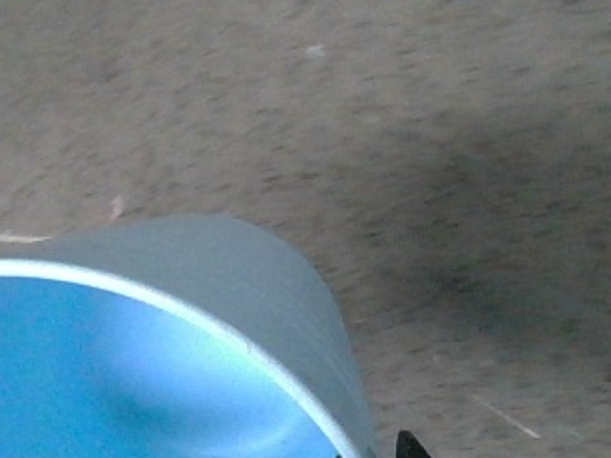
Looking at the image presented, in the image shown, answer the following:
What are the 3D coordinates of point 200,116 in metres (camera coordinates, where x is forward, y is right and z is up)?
(0.307, -0.041, 0.043)

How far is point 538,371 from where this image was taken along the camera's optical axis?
24.1 centimetres

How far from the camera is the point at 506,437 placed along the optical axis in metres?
0.24

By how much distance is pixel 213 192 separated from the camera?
0.30 meters

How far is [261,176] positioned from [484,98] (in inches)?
3.32

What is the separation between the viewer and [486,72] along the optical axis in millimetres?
257

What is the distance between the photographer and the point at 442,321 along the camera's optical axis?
25.6 cm

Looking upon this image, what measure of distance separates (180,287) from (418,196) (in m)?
0.19

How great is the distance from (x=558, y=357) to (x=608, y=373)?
0.048 ft

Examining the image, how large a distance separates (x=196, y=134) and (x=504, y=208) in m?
0.12

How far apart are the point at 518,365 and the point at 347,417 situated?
0.574 feet

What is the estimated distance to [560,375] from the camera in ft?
0.78

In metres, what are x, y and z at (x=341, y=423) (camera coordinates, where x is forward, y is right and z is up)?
(0.077, 0.004, -0.019)

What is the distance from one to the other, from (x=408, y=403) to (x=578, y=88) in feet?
0.37

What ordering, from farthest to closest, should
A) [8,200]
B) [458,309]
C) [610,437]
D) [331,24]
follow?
[8,200] > [331,24] > [458,309] > [610,437]

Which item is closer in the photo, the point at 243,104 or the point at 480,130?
the point at 480,130

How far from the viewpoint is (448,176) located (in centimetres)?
26.0

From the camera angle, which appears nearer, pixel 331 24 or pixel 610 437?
pixel 610 437

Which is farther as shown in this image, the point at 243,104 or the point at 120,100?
the point at 120,100

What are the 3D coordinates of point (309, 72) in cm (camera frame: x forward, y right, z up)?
(28.7, 0.1, 5.6)

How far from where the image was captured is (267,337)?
0.08 metres

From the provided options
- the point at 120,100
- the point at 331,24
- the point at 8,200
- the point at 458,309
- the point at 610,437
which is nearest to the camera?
the point at 610,437

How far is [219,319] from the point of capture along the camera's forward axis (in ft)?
0.24
